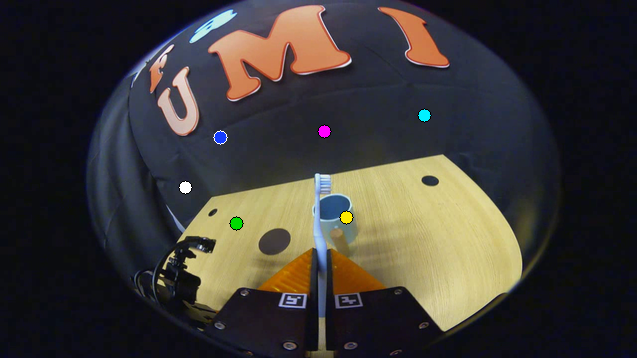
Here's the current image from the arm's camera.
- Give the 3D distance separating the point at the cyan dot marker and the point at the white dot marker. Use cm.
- about 98.9 centimetres
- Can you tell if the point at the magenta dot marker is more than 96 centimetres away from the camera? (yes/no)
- no
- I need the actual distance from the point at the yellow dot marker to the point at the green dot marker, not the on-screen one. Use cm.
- about 38.5 centimetres
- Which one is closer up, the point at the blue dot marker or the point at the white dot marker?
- the point at the blue dot marker
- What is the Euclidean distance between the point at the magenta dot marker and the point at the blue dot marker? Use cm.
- about 34.2 centimetres
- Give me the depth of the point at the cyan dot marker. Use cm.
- about 34.9 centimetres
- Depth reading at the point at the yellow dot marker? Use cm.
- about 25.3 centimetres
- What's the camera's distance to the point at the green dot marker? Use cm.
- about 45.5 centimetres
